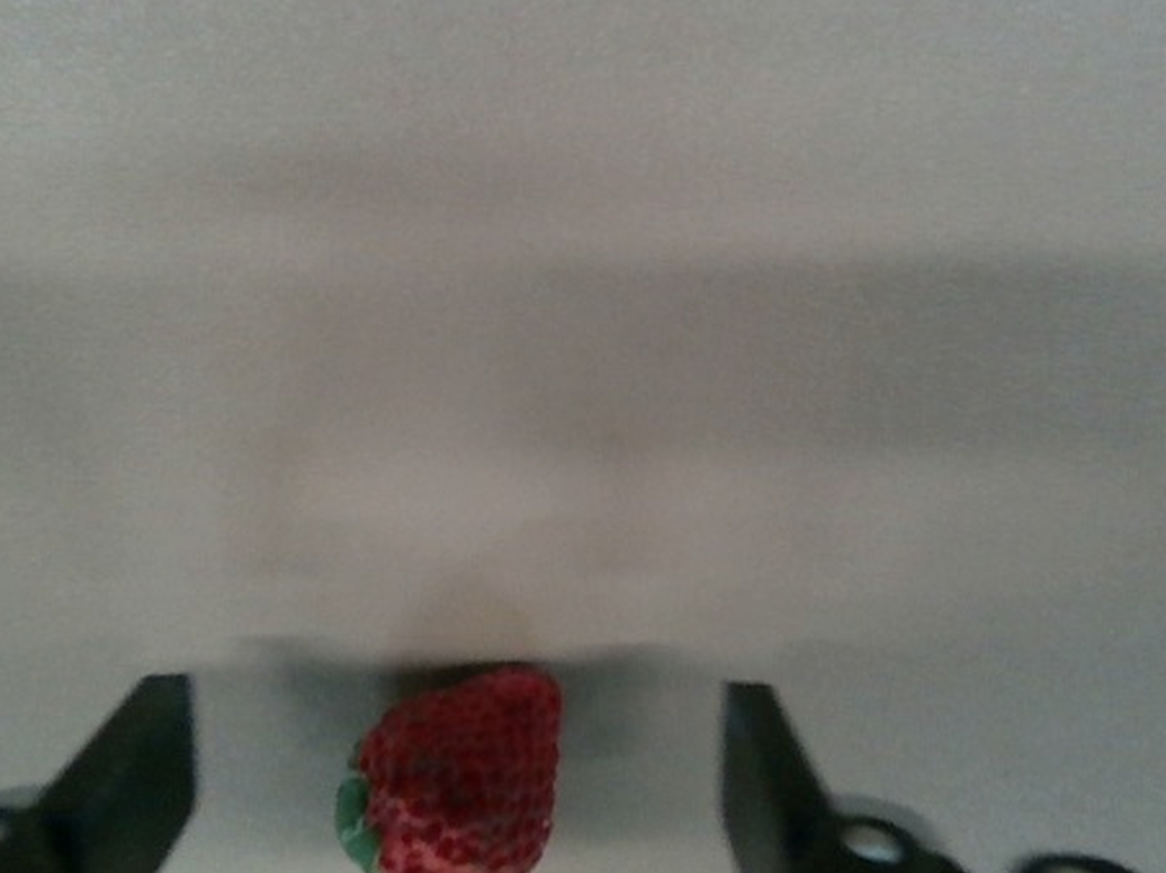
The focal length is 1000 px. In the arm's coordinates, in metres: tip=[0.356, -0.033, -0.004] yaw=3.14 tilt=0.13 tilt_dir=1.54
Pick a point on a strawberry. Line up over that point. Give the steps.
Strawberry: pixel (449, 794)
Spot straight below the gripper: (466, 711)
Gap right in the picture ≈ -0.002 m
Gap up in the picture ≈ -0.004 m
Picture right, in the arm's axes = (cos(yaw), sin(yaw)) = (cos(3.14), sin(3.14)) = (-1.000, 0.002)
Picture up, in the arm's axes = (-sin(yaw), cos(yaw)) = (-0.002, -1.000)
Move = gap right × picture right + gap up × picture up = -0.002 × (-1.000, 0.002) + (-0.004) × (-0.002, -1.000) = (0.002, 0.004) m
Target = tip + move = (0.356, -0.033) + (0.002, 0.004) = (0.358, -0.029) m
Length of the move = √(0.002² + 0.004²) = 0.004 m
Lined up before the move (within 0.02 m)? 0.004 < 0.02, so yes
